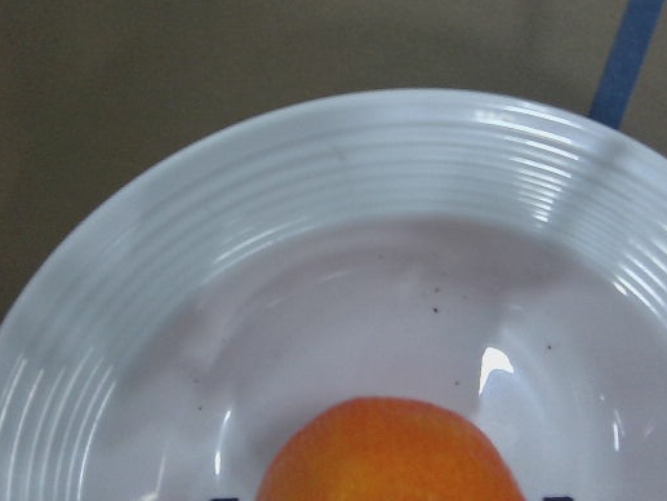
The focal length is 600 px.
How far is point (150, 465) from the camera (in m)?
0.153
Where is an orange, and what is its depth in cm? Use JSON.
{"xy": [373, 448], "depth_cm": 13.8}
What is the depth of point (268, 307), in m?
0.153
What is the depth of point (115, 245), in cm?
12.9
